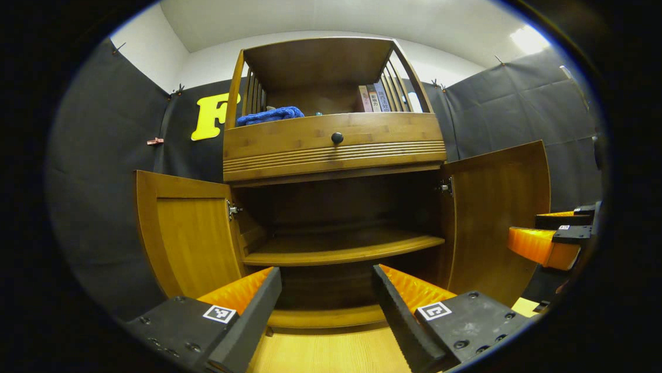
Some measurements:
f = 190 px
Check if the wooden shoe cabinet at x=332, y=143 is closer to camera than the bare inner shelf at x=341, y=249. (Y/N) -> Y.
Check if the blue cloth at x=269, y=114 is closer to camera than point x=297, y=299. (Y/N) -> Y.
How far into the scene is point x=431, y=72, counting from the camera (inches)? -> Around 45.2 in.
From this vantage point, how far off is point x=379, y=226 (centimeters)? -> Around 70.7 cm.
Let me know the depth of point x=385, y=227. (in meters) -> Around 0.688 m.
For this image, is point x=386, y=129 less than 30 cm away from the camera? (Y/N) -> N.
